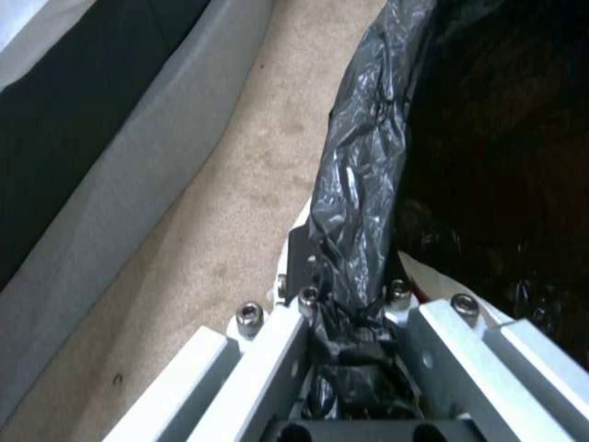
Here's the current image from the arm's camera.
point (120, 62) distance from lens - 469 millimeters.
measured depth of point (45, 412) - 501 millimeters.
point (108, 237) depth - 555 millimeters.
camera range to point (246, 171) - 688 millimeters.
